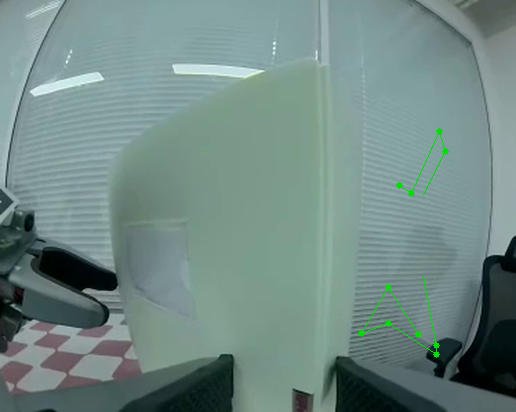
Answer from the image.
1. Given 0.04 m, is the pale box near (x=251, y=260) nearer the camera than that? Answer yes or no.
No.
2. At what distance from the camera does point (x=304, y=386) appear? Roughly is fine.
0.07 m.
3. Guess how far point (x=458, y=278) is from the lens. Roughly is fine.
0.73 m.
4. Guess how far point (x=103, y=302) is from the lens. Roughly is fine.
0.54 m.
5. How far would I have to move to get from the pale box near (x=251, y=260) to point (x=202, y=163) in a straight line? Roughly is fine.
0.05 m.
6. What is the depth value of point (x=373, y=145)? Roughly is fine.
0.69 m.
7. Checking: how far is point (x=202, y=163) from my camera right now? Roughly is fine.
0.11 m.
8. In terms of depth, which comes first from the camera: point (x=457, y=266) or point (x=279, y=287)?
Point (x=279, y=287).
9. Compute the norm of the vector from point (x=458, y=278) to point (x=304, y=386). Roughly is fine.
1.22 m.
